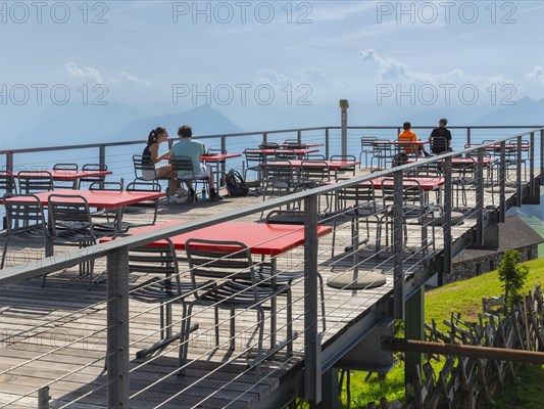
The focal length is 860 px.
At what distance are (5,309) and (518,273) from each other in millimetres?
20286

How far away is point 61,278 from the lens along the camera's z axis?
7579 mm

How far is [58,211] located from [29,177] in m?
3.13

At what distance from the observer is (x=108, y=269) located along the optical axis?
118 inches

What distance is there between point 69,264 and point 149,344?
2803 millimetres

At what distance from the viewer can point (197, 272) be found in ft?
15.6

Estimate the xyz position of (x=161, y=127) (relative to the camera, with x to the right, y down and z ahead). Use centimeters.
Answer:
(-160, -112, 1249)

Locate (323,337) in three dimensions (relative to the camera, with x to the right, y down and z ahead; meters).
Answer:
(0.32, 0.84, 5.45)

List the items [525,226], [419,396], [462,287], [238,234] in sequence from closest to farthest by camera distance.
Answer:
[238,234] → [419,396] → [462,287] → [525,226]

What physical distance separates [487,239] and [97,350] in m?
7.42

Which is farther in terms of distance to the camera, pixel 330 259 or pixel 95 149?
pixel 95 149

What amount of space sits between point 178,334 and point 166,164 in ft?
27.4

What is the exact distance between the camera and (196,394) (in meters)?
4.41

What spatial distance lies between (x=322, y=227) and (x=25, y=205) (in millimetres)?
3273

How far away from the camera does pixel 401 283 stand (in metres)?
6.77

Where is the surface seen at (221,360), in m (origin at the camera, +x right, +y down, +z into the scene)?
(-0.29, 0.90, 4.97)

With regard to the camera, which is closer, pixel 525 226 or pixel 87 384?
pixel 87 384

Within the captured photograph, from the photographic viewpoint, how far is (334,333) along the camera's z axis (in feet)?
18.3

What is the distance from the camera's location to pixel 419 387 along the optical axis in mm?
10936

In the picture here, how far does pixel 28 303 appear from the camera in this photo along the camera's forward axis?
6.61 m

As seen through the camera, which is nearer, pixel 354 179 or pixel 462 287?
pixel 354 179

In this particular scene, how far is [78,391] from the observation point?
14.6 ft

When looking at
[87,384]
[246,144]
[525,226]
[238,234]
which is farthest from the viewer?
[525,226]
